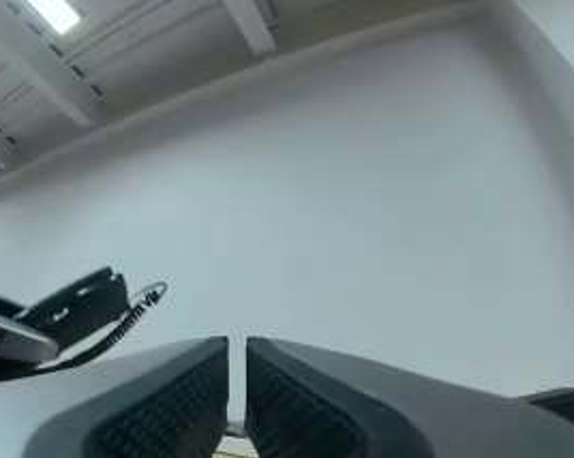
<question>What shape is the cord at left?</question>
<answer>The cord is coiled like a spring.</answer>
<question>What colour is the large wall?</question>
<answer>The wall is white, with a slightly bluish-grey tint.</answer>
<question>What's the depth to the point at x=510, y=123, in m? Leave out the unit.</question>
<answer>1.18</answer>
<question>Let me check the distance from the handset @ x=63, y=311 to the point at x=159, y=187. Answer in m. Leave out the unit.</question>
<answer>1.67</answer>
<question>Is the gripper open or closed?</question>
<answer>Nearly closed, with a narrow gap.</answer>
